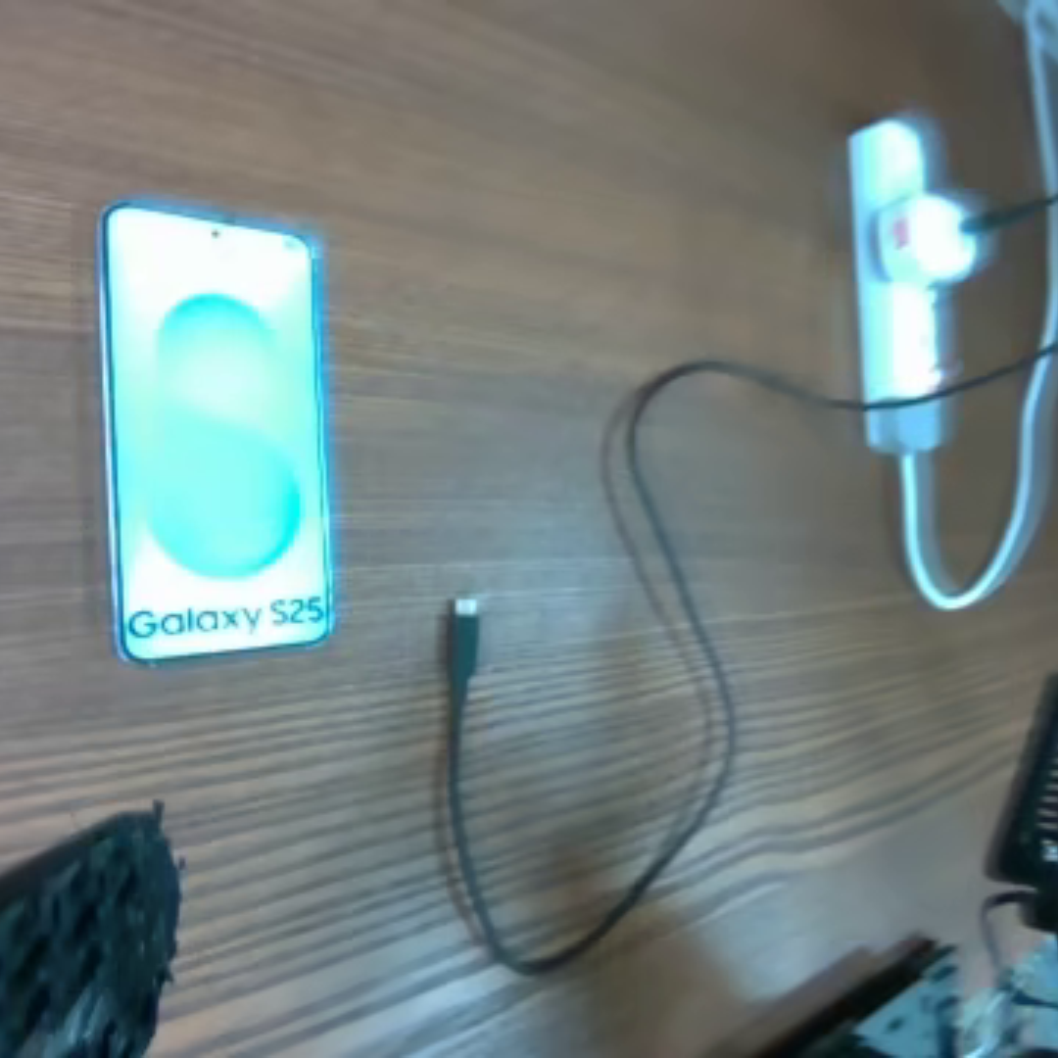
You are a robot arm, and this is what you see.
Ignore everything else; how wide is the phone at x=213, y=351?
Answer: Around 7.0 centimeters, I'd say.
